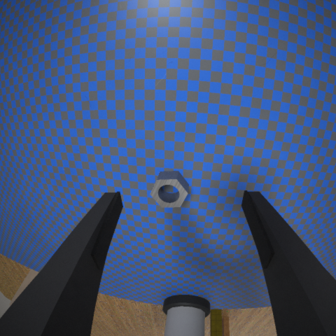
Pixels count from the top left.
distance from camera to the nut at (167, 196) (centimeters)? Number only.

20.3

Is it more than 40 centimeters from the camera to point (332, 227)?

No

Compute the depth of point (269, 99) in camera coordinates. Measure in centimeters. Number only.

15.3

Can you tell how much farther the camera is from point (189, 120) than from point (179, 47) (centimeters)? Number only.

2.7

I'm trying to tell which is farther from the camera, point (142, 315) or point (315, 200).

point (142, 315)

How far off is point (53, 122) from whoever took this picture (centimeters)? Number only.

19.3

